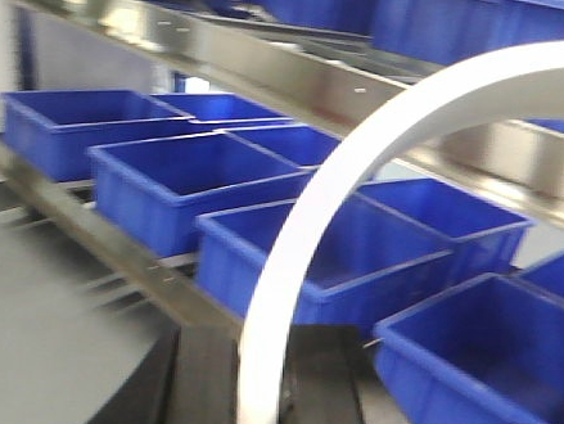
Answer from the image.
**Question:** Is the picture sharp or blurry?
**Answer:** The picture is somewhat soft and blurry, with little fine detail.

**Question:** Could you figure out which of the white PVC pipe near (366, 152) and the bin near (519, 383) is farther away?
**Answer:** The bin

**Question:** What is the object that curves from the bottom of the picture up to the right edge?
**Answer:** It is a smooth, curved white tube or pipe-like object.

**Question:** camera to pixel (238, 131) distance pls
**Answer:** 1.9 meters

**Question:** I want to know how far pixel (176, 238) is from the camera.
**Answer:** 1.4 meters

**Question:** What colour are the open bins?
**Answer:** Dark blue

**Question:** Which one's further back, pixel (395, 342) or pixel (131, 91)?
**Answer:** Pixel (131, 91)

